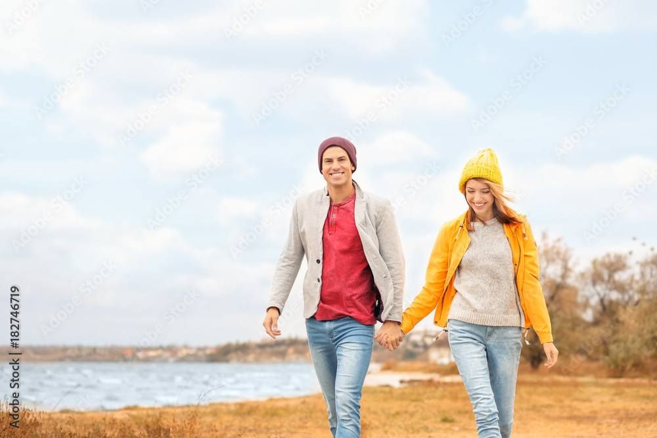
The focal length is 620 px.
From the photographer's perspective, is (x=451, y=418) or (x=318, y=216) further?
(x=451, y=418)

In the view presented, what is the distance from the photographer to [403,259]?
180 inches

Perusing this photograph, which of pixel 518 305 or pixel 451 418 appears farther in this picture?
pixel 451 418

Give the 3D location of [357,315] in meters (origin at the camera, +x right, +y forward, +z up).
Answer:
(0.21, 4.32, -0.68)

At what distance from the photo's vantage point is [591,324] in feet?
145

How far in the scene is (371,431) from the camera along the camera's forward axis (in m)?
10.3

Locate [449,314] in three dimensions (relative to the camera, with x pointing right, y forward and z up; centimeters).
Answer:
(89, 455, -71)

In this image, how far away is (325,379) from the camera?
14.9 ft

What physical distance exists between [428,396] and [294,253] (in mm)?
14009

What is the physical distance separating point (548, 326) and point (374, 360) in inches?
2804

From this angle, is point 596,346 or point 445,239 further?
point 596,346

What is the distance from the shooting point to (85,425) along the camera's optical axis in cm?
784

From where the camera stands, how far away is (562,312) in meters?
34.3

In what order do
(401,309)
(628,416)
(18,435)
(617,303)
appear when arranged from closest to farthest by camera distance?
(401,309), (18,435), (628,416), (617,303)

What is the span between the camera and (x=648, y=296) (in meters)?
32.5

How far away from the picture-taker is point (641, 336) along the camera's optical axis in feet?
88.4

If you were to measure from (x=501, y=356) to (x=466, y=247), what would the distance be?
82 cm

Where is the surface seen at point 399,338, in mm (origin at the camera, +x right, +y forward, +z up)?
(510, 4410, -856)

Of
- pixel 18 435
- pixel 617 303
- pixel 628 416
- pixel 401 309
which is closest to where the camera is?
pixel 401 309

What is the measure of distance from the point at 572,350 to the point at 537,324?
31.8m

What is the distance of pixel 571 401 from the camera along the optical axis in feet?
55.2

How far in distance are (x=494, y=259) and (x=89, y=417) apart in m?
9.54

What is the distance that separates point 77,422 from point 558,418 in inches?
381
